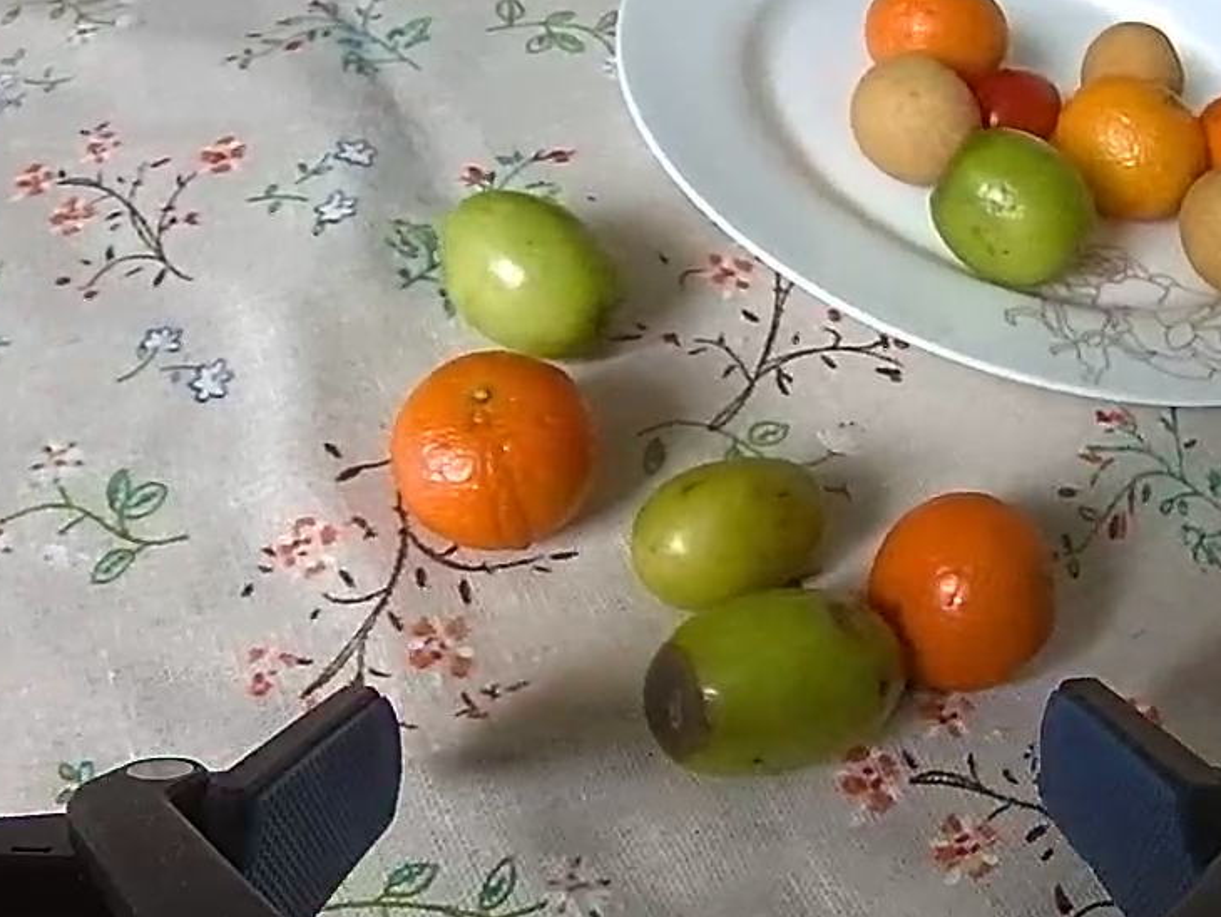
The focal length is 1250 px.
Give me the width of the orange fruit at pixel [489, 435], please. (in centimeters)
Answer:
Probably around 3cm.
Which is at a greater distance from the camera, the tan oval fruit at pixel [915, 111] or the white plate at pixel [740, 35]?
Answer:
I think the white plate.
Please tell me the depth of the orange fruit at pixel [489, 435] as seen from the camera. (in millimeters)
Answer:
Roughly 186mm.
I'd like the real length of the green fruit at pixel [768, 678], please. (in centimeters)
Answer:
Roughly 4cm.
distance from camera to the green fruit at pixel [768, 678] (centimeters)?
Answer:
The depth is 17cm.
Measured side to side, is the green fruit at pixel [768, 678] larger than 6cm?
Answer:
no
